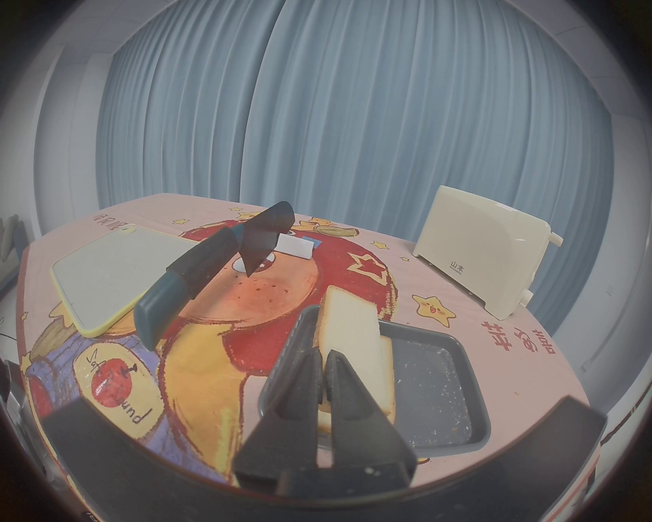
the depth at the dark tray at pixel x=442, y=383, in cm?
About 10.8 cm

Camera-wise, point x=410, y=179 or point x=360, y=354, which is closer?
Point x=360, y=354

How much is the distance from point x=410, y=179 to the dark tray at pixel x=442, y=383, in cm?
About 94.7 cm

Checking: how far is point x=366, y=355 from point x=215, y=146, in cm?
About 130.9 cm

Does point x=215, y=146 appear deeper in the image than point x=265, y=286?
Yes

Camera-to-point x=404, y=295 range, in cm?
About 22.0 cm

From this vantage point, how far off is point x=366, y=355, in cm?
About 9.5 cm

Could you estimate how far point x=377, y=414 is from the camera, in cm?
About 4.7 cm

